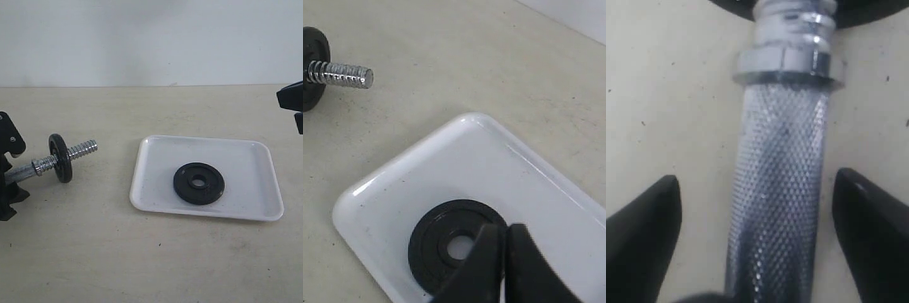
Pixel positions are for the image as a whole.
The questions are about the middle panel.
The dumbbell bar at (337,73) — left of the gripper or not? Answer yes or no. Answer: yes
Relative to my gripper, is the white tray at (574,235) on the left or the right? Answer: right
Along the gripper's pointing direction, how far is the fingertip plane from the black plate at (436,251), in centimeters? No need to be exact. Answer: 19 cm
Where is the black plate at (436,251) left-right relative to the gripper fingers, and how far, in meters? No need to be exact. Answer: left: 0.06 m
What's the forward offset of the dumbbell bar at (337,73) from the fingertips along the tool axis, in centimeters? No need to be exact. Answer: 32 cm
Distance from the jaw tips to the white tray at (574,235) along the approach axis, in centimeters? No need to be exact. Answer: 22 cm
